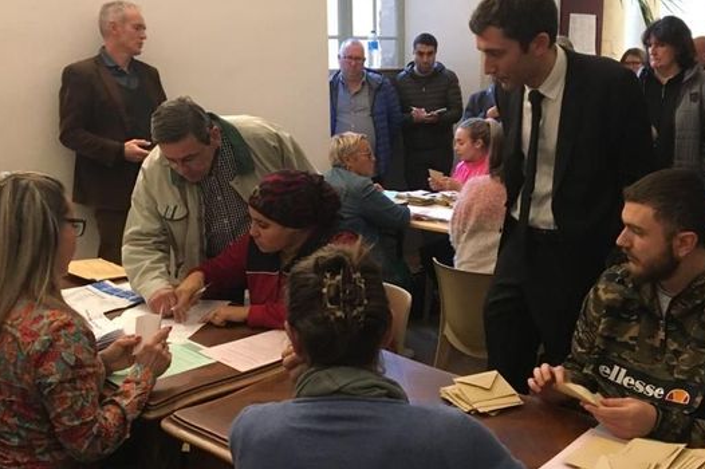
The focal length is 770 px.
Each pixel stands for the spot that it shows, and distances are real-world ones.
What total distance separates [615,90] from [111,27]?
2.69 metres

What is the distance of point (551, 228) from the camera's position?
7.00 ft

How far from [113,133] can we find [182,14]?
34.3 inches

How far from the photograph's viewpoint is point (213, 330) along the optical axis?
86.6 inches

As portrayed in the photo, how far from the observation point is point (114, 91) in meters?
3.86

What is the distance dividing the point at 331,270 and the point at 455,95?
485cm

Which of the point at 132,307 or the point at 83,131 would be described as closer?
the point at 132,307

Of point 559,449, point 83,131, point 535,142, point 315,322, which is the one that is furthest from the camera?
point 83,131

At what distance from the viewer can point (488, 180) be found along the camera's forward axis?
3.25 meters

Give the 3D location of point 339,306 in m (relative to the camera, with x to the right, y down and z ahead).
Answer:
(-0.02, 0.11, 1.15)

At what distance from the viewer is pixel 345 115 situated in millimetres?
5555

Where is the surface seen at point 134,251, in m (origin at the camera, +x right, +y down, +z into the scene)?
(-0.70, 0.05, 2.48)

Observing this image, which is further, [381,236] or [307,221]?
[381,236]

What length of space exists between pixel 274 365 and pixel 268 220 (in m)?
0.42

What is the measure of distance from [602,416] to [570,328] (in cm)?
72

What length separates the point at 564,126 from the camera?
2066 millimetres

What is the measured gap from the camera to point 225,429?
1568 millimetres

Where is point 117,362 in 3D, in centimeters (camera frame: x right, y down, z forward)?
(-58, 31, 188)

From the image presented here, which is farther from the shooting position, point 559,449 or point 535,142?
point 535,142

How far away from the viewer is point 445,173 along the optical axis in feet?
19.7

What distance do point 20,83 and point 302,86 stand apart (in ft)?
5.87

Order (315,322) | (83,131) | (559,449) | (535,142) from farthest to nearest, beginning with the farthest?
(83,131)
(535,142)
(559,449)
(315,322)

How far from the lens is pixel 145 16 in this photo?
4.14 meters
